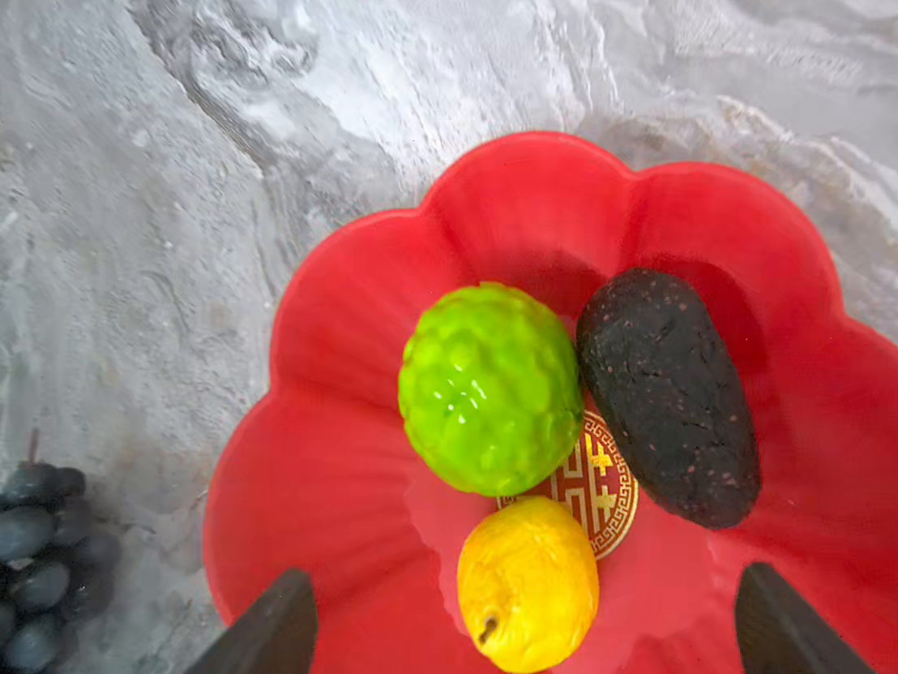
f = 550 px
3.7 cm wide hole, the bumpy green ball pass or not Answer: Nope
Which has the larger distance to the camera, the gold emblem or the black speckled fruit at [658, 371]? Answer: The gold emblem
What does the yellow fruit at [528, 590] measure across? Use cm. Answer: 4.8 cm
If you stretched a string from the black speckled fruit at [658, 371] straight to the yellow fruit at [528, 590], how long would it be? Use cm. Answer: 7.9 cm
